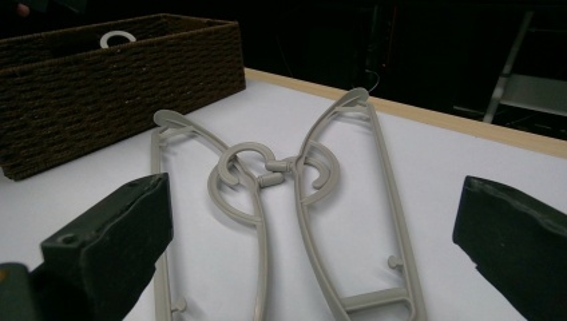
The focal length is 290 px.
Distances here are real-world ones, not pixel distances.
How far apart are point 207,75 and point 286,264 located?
1.207 ft

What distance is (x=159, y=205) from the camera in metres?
0.08

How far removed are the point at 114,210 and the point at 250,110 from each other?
16.99 inches

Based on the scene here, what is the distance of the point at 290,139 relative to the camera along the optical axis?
399 mm

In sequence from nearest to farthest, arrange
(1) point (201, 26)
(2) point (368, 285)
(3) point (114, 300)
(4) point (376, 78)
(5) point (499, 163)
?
(3) point (114, 300), (2) point (368, 285), (5) point (499, 163), (1) point (201, 26), (4) point (376, 78)

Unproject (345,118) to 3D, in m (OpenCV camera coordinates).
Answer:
(0.095, -0.064, 0.441)

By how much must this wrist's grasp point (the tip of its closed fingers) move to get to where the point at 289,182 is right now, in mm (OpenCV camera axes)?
(-2, 18, 211)

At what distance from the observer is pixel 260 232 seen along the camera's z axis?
0.26 meters

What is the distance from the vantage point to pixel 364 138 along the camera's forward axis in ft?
1.28

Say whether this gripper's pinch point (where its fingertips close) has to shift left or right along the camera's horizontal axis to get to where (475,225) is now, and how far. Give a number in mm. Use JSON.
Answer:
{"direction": "right", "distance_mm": 45}

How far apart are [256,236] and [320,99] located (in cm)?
30.8

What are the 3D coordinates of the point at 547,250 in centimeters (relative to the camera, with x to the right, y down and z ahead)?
(5.7, 2.0, 6.2)

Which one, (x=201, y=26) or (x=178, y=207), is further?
(x=201, y=26)

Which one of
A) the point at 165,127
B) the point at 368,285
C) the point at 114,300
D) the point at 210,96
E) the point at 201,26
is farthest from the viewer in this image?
the point at 201,26

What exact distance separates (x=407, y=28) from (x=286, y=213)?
60.57 inches

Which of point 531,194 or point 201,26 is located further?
point 201,26

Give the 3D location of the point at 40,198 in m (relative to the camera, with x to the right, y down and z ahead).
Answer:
(-0.274, 0.043, 0.327)

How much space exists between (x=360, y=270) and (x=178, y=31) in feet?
1.99

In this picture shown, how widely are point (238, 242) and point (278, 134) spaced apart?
0.19 metres

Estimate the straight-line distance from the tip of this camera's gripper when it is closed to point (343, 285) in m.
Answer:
0.14

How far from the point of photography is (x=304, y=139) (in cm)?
39.7

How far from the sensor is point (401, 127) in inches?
16.02

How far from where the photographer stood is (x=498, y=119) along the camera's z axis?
5.162ft

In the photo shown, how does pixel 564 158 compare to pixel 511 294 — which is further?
pixel 564 158

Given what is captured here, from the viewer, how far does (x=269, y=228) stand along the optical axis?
0.27 metres

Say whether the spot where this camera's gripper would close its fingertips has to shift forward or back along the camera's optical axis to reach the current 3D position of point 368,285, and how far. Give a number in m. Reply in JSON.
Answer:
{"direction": "forward", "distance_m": 0.105}

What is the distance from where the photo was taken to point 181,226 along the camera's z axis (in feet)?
0.91
